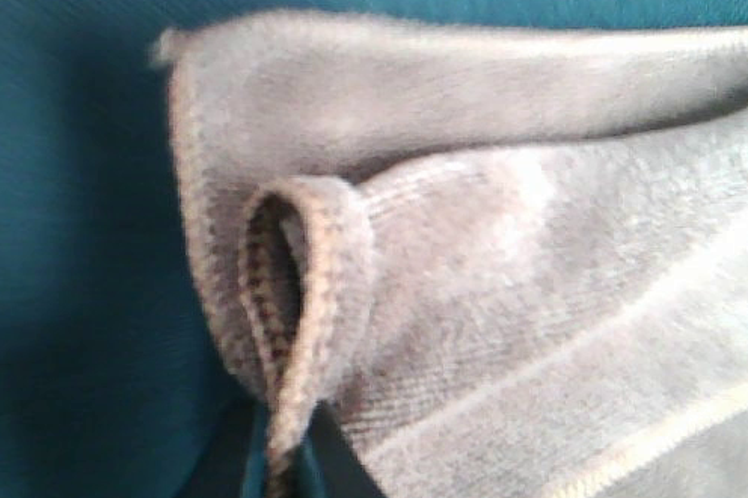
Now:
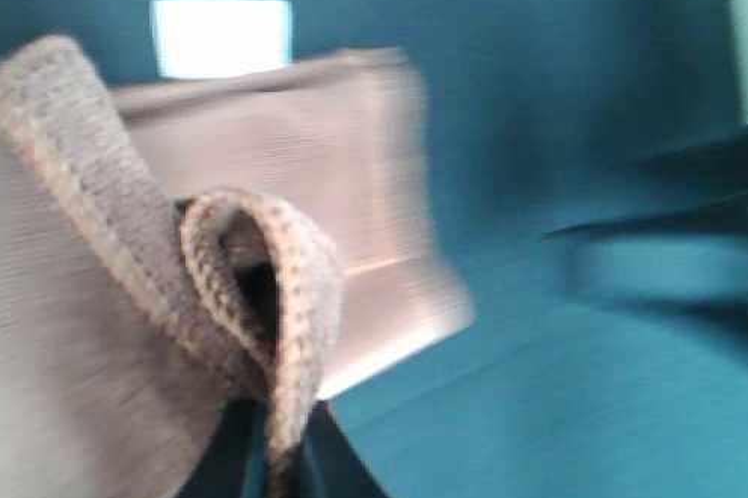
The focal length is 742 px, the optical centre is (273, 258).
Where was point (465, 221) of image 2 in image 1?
out of view
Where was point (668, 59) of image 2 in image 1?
out of view
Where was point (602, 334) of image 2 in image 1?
out of view
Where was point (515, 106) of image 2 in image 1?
out of view
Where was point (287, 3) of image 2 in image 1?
out of view
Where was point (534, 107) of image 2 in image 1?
out of view
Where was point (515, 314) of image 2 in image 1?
out of view
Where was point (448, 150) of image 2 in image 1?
out of view
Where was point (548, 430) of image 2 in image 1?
out of view
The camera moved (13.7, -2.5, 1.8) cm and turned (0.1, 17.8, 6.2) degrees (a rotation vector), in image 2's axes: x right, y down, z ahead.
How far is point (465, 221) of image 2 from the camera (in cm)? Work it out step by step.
Match in image 1: out of view, so can't triangulate
Depth: about 30.7 cm
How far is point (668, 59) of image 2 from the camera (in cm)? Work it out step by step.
Match in image 1: out of view, so can't triangulate
Depth: about 37.3 cm
